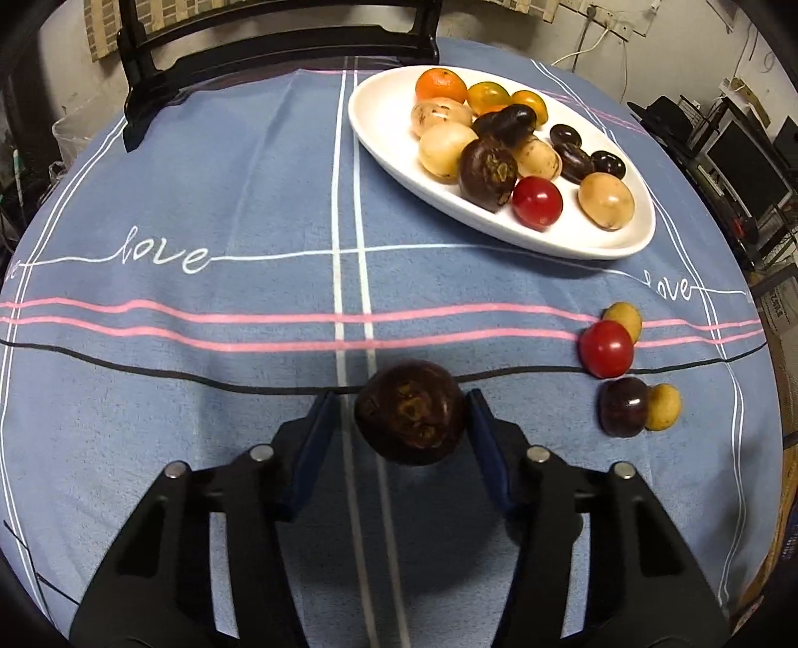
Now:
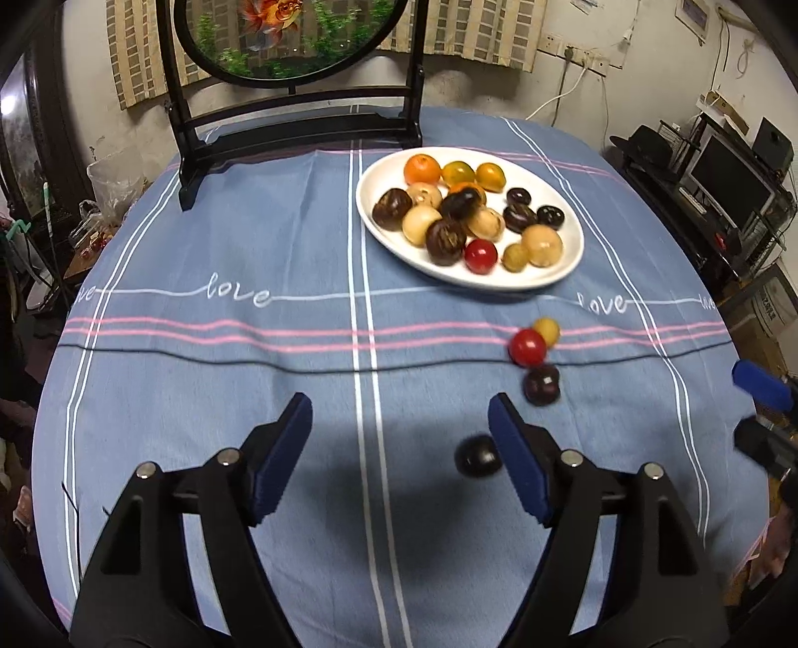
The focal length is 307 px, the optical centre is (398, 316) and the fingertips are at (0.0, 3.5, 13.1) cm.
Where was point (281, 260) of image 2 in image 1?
[231, 199]
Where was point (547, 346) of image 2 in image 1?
[628, 348]
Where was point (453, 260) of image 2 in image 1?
[498, 205]
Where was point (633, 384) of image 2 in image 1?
[702, 397]
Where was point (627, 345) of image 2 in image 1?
[696, 345]
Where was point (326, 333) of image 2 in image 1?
[291, 318]
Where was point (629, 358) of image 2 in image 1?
[699, 363]
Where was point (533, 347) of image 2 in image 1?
[618, 350]
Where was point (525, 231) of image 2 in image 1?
[587, 178]
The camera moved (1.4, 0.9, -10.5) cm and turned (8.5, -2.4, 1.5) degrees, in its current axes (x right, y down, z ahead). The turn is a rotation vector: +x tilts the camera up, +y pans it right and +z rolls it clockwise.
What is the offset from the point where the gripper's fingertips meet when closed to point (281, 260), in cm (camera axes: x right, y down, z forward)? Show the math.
Same point in image 1: (231, 199)
Lens distortion: too large to triangulate
Estimated depth ~ 28.0 cm
Right of the camera ~ -11.4 cm
Down from the camera ~ -5.4 cm
Offset = (right, down, depth) - fingertips = (-11.4, -5.4, 28.0) - (0.0, 3.5, 13.1) = (-11.4, -8.9, 14.9) cm
Is that point where the fingertips would close? no
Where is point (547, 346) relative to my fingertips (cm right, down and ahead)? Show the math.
Same point in image 1: (628, 348)
Lens distortion: too large to triangulate
Estimated depth ~ 23.5 cm
Right of the camera ~ 12.5 cm
Down from the camera ~ 2.5 cm
Offset = (right, down, depth) - fingertips = (12.5, 2.5, 23.5) - (0.0, 3.5, 13.1) = (12.5, -1.0, 10.4) cm
Is that point where the fingertips would close? no
